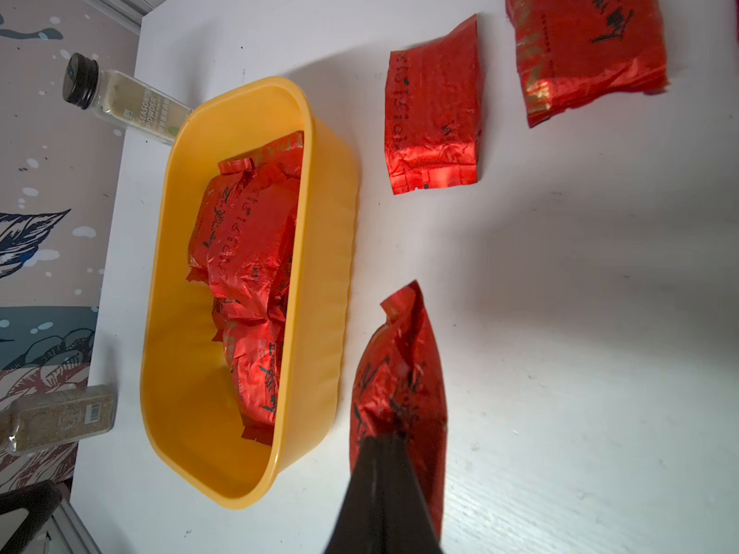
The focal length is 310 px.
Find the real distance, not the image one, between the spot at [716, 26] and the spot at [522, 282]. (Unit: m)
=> 0.132 m
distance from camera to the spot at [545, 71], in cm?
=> 14.5 cm
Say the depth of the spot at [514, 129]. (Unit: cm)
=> 17.5 cm
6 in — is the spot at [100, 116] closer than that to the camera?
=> nope
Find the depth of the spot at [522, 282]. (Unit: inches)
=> 6.5 in
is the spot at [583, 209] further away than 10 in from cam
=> nope
